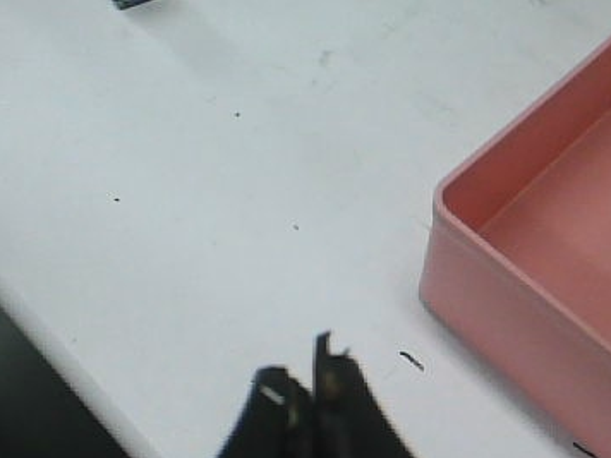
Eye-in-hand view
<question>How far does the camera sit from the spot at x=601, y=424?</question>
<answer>Looks like 404 millimeters.</answer>
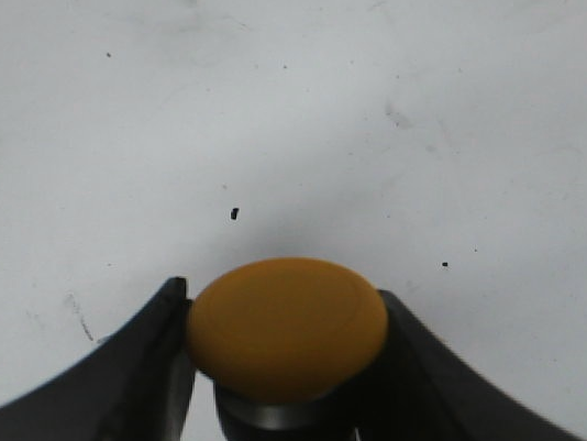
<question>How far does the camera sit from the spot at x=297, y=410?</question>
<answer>Looks like 92 millimeters.</answer>
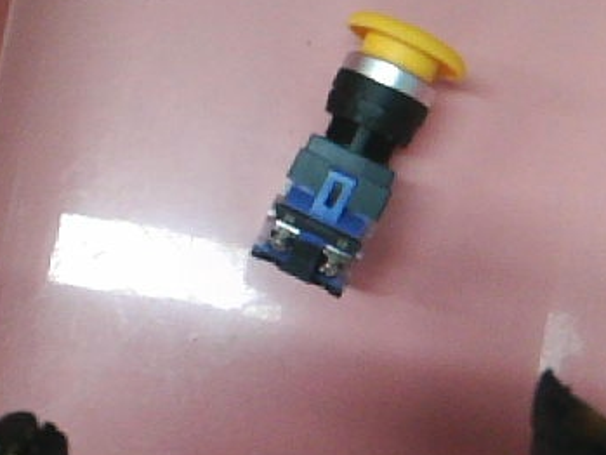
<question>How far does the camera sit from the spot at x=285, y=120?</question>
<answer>Looks like 277 millimeters.</answer>
